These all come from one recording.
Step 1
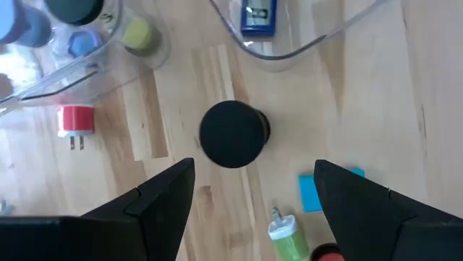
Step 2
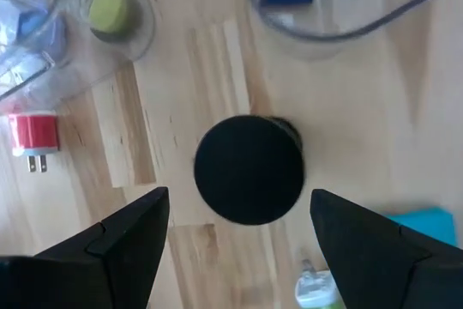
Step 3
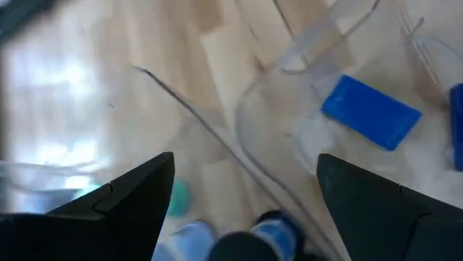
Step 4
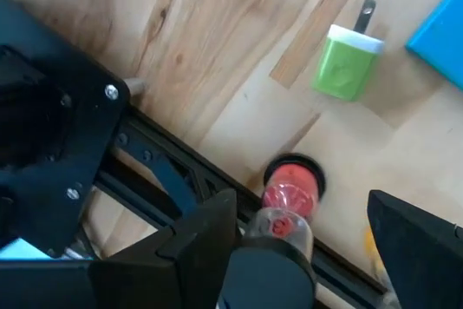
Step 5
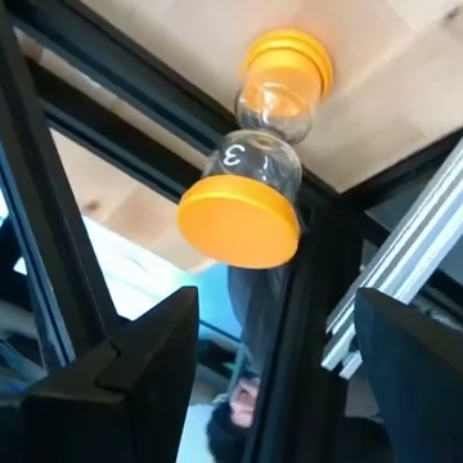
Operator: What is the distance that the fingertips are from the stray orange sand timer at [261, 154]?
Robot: Around 62 mm to the stray orange sand timer at [261, 154].
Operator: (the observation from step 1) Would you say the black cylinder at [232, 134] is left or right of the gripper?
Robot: The black cylinder at [232, 134]? left.
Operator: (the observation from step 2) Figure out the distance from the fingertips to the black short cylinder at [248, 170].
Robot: Approximately 14 mm.
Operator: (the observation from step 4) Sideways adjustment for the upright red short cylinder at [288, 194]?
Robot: That's 2 mm left.
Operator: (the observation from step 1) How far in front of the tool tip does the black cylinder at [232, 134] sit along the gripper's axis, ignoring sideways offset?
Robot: Around 51 mm forward.
